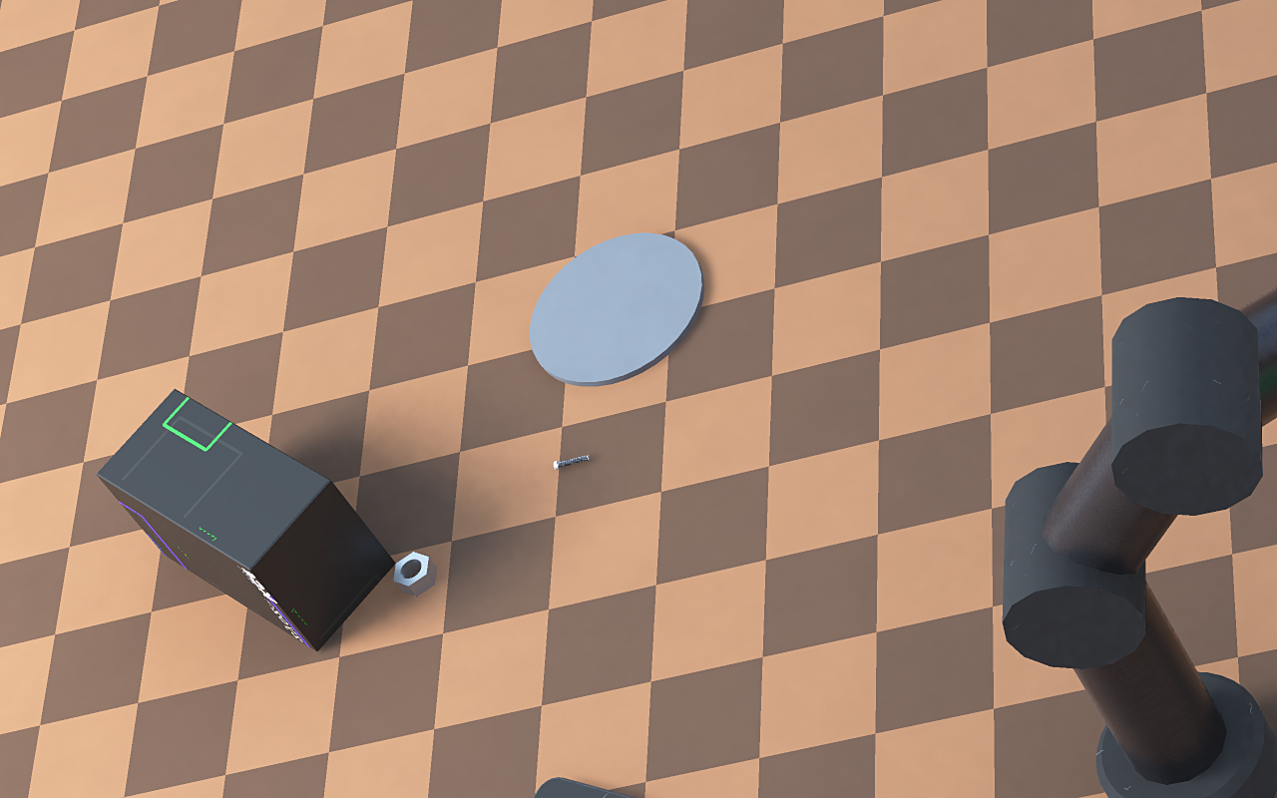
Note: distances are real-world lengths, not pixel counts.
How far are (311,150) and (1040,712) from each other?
2.193 ft

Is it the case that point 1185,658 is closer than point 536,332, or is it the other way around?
point 1185,658

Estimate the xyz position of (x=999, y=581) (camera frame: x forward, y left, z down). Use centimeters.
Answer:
(202.1, -17.4, 8.8)

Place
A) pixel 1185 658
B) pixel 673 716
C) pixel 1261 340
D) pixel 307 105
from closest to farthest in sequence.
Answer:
pixel 1261 340 → pixel 1185 658 → pixel 673 716 → pixel 307 105

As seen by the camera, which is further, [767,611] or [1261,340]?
[767,611]

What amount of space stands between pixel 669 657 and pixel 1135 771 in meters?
0.293

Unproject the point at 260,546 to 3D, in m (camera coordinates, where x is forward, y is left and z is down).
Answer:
(2.134, 0.193, 0.075)

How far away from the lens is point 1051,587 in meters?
1.739

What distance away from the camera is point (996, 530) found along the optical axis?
204.1cm

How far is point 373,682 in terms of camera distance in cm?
215.1

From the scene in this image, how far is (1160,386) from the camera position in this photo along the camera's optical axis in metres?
1.663

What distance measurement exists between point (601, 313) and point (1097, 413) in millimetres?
311

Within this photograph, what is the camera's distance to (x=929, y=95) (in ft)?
7.368

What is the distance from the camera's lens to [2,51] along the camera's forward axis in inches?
102.83

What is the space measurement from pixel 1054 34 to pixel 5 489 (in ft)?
2.104

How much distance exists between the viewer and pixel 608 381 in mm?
2210

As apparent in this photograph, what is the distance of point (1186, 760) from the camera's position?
1.851 metres
